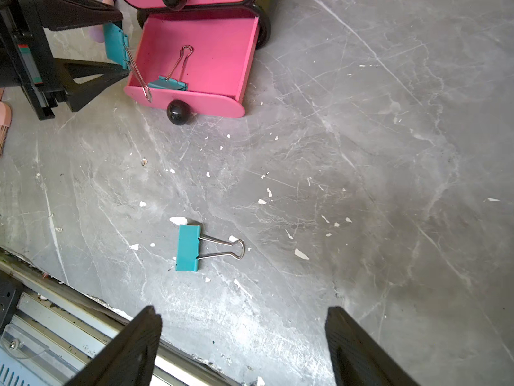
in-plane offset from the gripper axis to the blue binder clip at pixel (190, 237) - Left 2.3 in, down 2.9 in.
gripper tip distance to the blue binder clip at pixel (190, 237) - 7.0 in.
